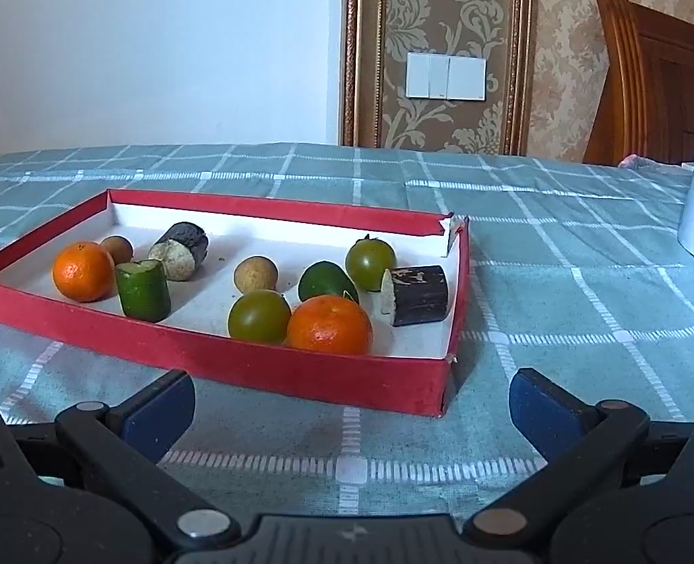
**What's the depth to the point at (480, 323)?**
The camera is 12.4 inches from the point at (480, 323).

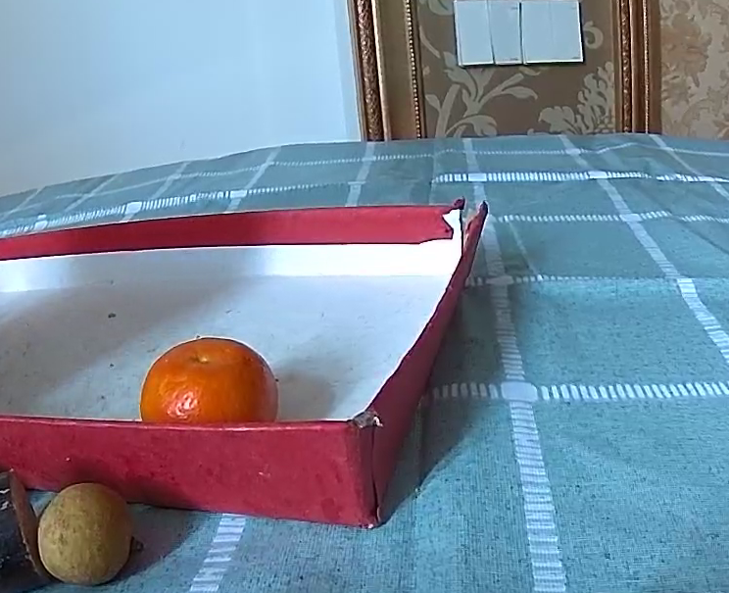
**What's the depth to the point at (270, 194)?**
The camera is 21.9 inches from the point at (270, 194).

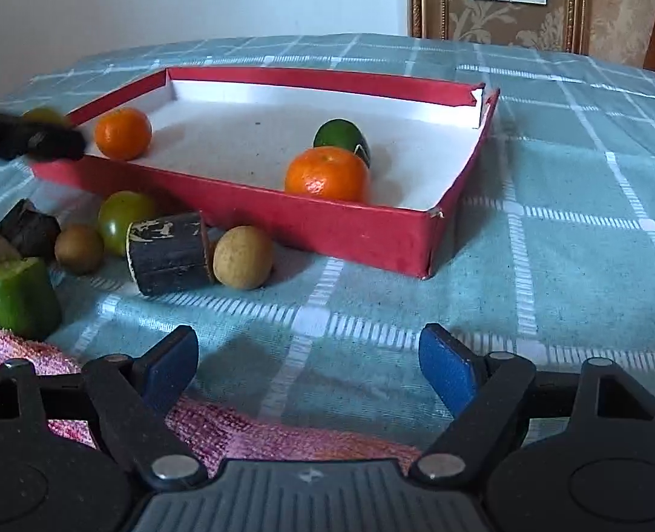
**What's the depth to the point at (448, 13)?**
The camera is 30.8 inches from the point at (448, 13).

